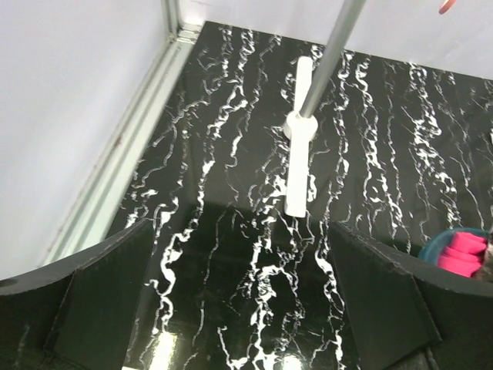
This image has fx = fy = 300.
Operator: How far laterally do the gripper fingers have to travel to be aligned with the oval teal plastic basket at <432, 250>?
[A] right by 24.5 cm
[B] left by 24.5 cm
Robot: [A]
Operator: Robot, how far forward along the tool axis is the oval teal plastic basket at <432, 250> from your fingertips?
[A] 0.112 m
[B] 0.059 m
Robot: [A]
